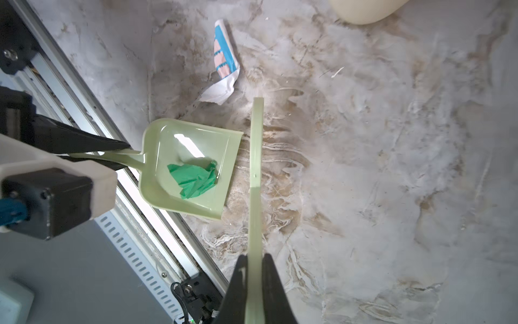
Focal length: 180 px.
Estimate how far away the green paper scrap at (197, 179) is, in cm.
23.5
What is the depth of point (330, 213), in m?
0.276
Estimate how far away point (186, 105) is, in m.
0.267
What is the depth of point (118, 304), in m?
0.360
